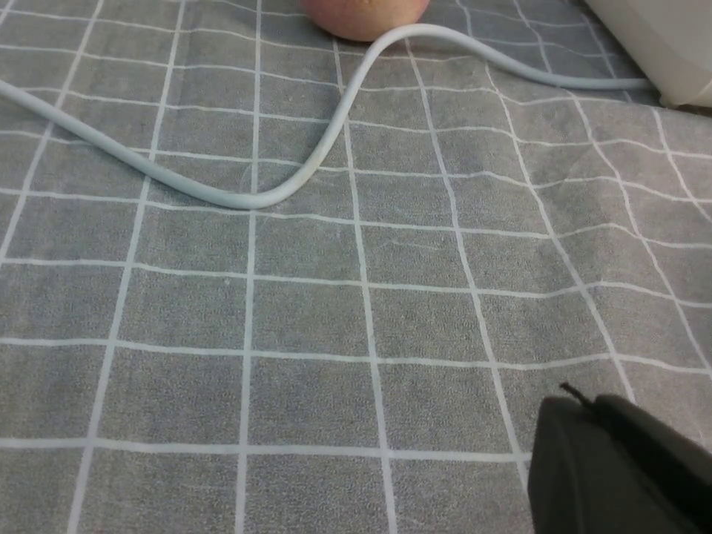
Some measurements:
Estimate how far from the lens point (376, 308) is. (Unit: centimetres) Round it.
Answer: Around 28 centimetres
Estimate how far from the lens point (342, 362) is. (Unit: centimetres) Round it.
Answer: Around 25 centimetres
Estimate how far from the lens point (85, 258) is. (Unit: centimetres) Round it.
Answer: Around 26 centimetres
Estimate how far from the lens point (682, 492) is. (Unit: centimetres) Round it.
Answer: Around 9 centimetres
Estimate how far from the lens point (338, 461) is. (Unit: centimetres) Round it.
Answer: Around 22 centimetres
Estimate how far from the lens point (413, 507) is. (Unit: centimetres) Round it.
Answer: Around 22 centimetres
